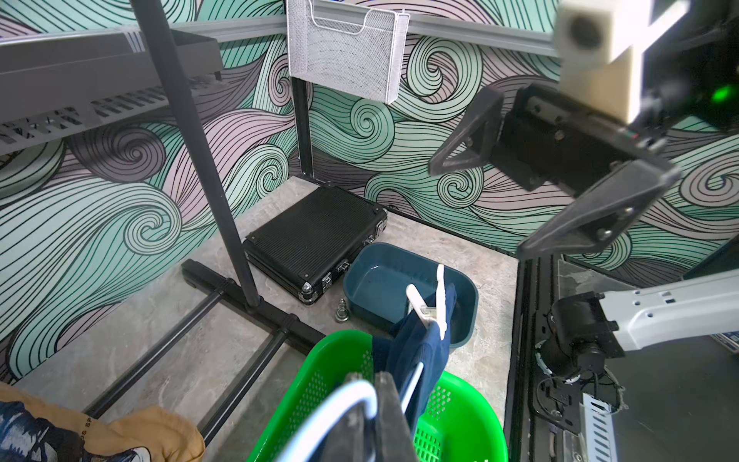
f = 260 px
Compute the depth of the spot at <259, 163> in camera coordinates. 72.8 cm
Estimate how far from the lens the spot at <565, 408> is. 41.2 cm
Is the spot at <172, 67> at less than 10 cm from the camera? no
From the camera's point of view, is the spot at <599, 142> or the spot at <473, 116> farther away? the spot at <473, 116>
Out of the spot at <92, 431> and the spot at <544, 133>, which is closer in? the spot at <544, 133>
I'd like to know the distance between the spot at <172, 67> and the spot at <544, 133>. 32.5 cm
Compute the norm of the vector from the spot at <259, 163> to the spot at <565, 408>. 82.5 cm
